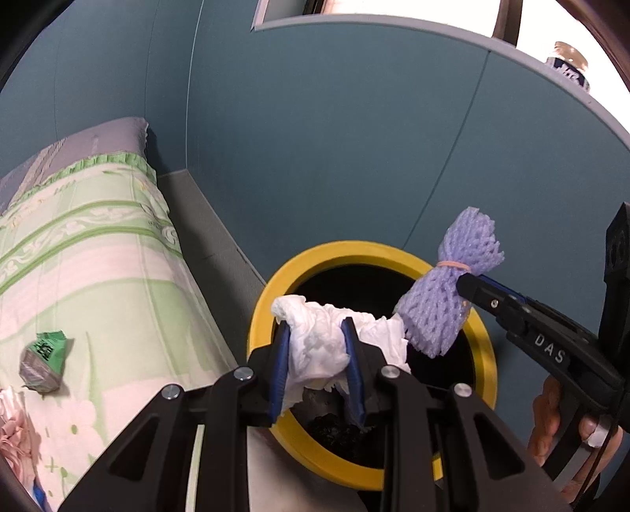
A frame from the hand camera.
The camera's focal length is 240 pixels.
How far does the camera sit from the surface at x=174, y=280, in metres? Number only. 0.262
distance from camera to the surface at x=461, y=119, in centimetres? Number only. 23.0
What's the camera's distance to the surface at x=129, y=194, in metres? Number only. 0.318
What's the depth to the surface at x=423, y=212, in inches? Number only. 13.0
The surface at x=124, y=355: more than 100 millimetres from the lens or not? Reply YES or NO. YES
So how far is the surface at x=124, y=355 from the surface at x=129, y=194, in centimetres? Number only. 30.8
